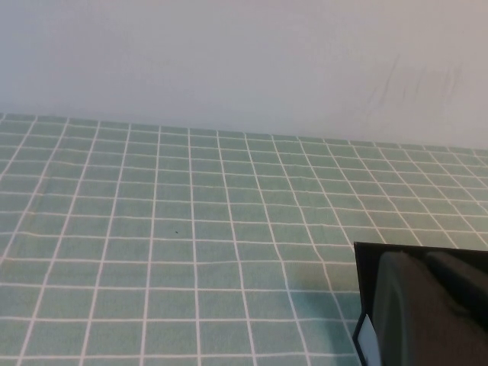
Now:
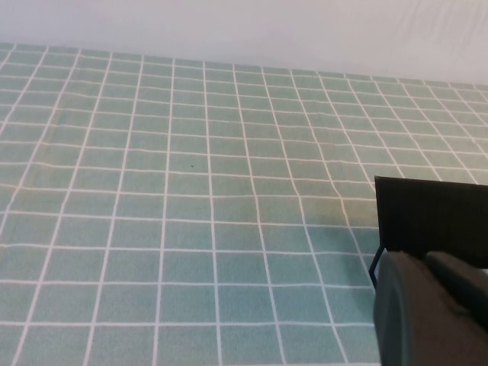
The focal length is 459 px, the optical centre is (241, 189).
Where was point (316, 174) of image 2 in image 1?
[298, 238]
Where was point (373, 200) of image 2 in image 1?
[353, 263]
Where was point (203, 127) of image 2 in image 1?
[188, 193]
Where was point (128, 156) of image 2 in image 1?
[113, 224]
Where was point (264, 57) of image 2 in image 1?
[247, 124]
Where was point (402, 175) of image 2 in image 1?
[383, 239]
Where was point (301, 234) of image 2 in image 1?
[284, 300]
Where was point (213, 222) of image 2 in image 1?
[197, 289]
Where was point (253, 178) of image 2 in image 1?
[236, 243]
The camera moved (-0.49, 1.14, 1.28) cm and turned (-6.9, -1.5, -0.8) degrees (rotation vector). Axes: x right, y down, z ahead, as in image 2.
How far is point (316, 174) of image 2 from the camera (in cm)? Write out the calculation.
In image 1: (298, 238)
Lens distortion: small
Without the rotation = (298, 238) rotated by (6.9, 1.5, 0.8) degrees = (310, 183)
Parallax in y = 183 - 174 = 9 px, too small to triangulate
Estimated depth ~ 54.4 cm
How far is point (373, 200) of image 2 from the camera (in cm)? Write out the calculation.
In image 1: (353, 263)
Lens distortion: small
Without the rotation = (353, 263) rotated by (6.9, 1.5, 0.8) degrees = (364, 209)
Parallax in x = 364 - 373 = -9 px, too small to triangulate
Estimated depth ~ 51.6 cm
